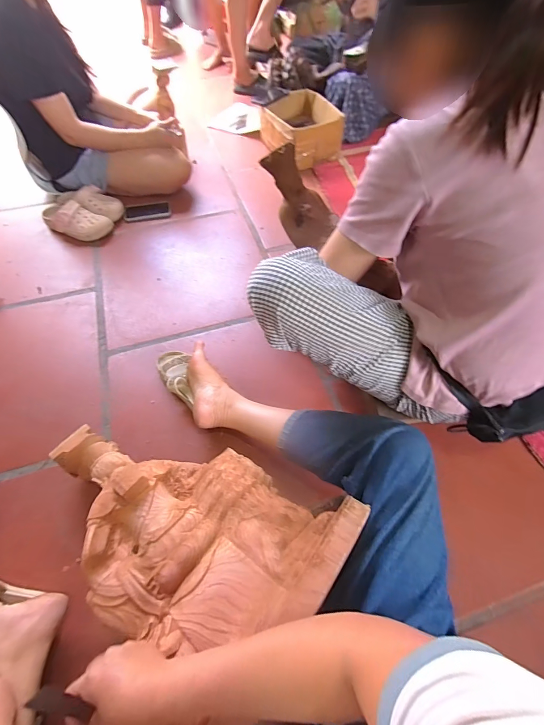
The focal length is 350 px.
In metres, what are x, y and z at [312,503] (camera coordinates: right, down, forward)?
(0.077, 0.270, 0.666)

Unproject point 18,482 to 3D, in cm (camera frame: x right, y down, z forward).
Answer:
(-52.1, 24.6, 71.6)

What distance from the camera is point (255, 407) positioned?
0.712m

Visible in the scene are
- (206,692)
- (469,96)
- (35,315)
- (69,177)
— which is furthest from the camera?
(69,177)

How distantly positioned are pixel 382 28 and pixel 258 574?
2.516 ft

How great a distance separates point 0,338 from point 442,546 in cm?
112.6

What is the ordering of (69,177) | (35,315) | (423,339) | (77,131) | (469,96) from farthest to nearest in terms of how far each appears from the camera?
(69,177) > (77,131) > (35,315) > (423,339) > (469,96)

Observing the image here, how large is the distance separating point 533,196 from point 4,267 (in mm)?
1317

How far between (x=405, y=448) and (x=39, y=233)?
132.0 centimetres

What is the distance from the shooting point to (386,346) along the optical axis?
1.852 feet

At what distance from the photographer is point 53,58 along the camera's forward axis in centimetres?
107.2

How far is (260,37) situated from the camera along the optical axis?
1.617m

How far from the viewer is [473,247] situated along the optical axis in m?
0.440

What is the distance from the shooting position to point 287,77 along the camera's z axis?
1400 millimetres

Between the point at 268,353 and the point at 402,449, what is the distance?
0.444 metres

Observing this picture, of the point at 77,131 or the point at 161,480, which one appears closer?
the point at 161,480

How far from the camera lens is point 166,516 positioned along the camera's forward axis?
1.745 feet

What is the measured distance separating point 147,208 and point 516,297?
118.4 cm

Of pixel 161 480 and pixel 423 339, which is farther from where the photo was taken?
pixel 161 480

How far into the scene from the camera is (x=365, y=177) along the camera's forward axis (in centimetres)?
49.7

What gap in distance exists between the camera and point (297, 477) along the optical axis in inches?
27.32

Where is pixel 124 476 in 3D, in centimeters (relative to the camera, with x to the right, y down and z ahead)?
(-23.8, 18.5, 56.3)

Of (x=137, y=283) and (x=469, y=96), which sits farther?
(x=137, y=283)
